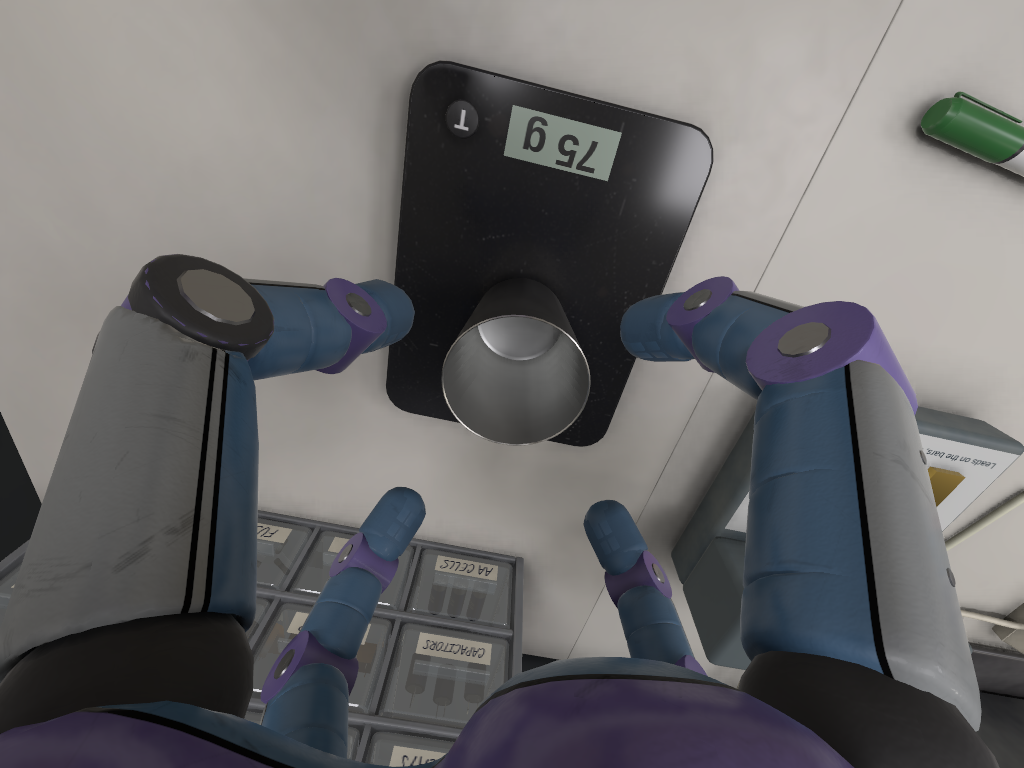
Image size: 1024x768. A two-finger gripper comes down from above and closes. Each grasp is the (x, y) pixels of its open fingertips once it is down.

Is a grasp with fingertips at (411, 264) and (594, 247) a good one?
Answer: No

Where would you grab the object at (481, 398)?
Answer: [[434, 352], [600, 363]]

